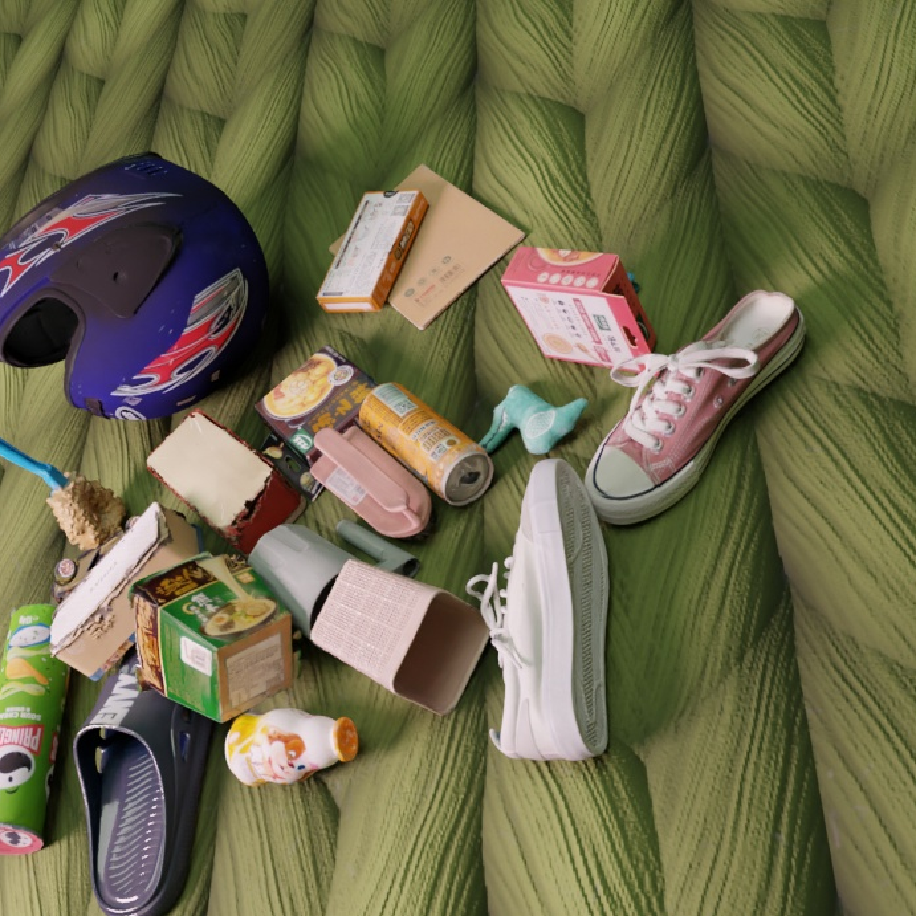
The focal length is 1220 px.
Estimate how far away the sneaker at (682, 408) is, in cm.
99.6
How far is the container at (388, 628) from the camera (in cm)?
100.3
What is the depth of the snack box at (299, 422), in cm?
122.2
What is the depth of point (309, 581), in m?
1.049
